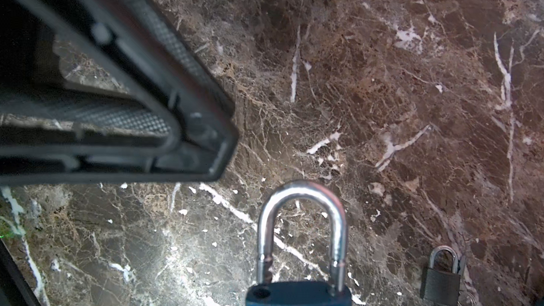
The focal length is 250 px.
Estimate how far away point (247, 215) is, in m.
0.257
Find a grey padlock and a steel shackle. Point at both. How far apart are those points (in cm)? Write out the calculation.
Grey padlock: pixel (441, 283), depth ≈ 23.3 cm
Steel shackle: pixel (296, 189), depth ≈ 8.7 cm
Difference across the image ≈ 15.7 cm
Depth difference = 23.3 - 8.7 = 14.6 cm
Distance = √(difference across the image² + depth difference²) = √(15.7² + 14.6²) = 21.4 cm
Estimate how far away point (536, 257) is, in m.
0.244
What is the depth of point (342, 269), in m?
0.088
